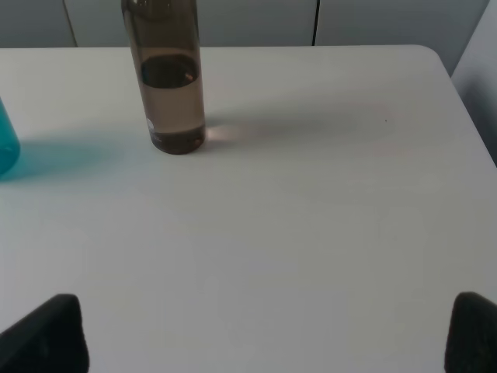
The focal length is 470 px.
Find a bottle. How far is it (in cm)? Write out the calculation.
Pixel: (180, 110)
Edge pixels: (138, 78), (200, 73)
Span in the image = √((200 - 138)² + (78 - 73)²) = 62 px
Actual span ≈ 5.4 cm
Depth = focal length × actual span / span in the image = 470 × 5.4 / 62 = 40.9 cm
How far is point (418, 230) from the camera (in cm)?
40.7
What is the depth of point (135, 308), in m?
0.35
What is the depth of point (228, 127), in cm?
49.0
